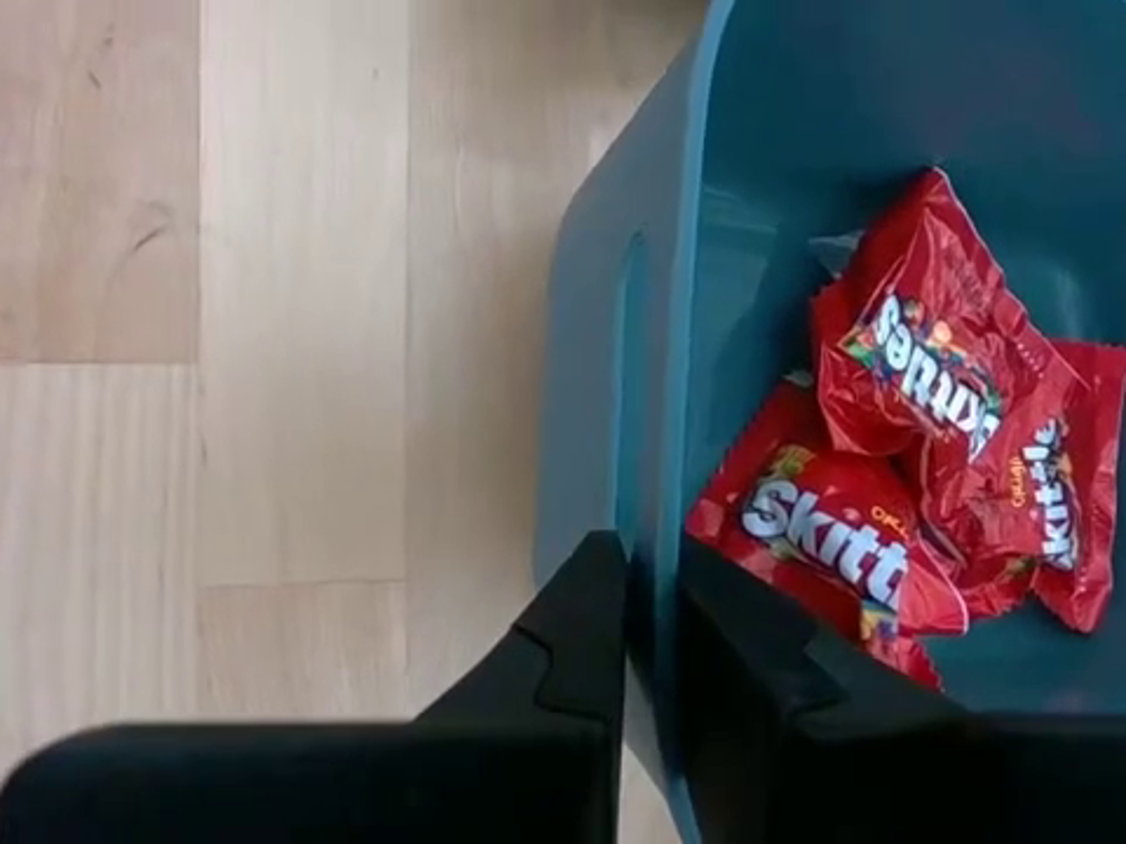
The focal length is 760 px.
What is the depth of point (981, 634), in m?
0.22
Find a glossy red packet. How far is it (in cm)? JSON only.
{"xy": [805, 516], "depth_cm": 16.4}
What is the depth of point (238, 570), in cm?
17.2
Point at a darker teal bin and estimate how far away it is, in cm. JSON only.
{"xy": [1103, 113], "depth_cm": 15.7}
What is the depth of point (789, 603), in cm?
8.1
